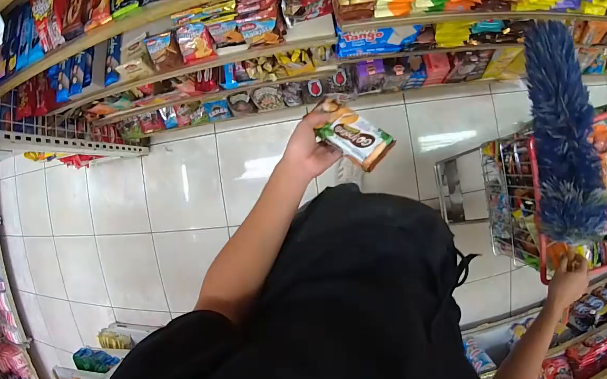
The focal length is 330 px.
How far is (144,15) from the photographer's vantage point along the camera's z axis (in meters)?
0.434

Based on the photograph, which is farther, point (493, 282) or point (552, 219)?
point (493, 282)

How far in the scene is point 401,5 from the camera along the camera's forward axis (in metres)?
0.495

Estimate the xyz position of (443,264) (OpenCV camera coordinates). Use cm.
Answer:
(19.2, 10.9, 41.8)

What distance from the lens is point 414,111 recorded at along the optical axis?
1211mm

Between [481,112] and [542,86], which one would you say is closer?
[542,86]

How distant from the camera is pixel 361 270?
34.2cm

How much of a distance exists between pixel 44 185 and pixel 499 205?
83.08 inches

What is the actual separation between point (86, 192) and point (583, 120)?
1902 mm

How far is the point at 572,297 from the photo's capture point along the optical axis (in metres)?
0.400

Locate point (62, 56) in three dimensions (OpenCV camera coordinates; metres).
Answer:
(-0.493, -0.245, 0.477)

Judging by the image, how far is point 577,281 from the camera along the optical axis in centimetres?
40.7

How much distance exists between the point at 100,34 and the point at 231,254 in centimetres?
45.3

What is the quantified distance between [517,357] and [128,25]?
2.738 ft

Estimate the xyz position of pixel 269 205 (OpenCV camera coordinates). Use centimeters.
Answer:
(-4.4, 2.0, 41.5)

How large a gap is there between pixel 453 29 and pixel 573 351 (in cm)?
119.1

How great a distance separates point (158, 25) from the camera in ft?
2.179

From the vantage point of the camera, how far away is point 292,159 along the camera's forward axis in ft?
1.516

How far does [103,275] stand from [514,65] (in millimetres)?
2075

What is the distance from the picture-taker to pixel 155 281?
138.9cm
